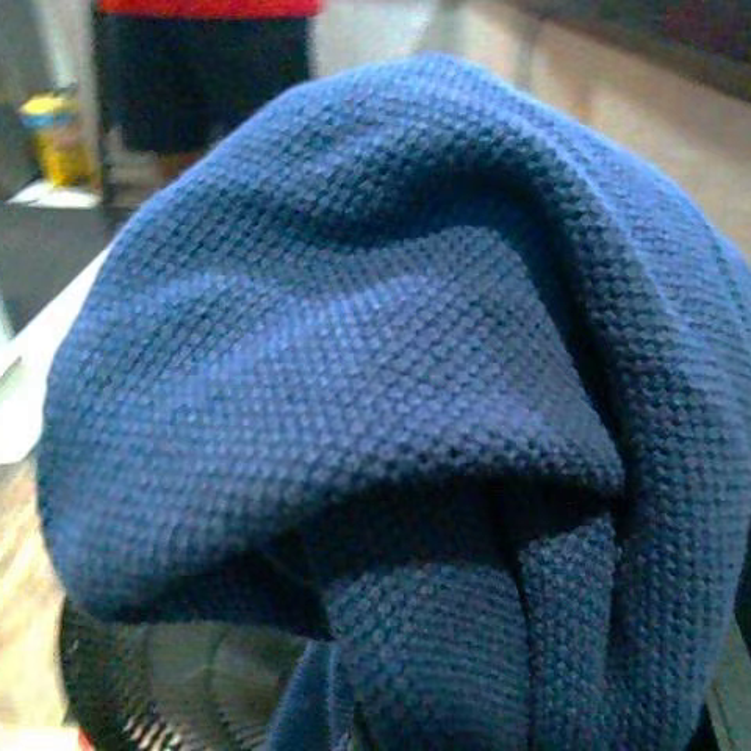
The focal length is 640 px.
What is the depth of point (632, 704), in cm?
6.0
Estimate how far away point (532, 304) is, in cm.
6.0
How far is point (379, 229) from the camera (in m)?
0.06
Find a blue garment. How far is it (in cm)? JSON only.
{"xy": [421, 393], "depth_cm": 5.6}
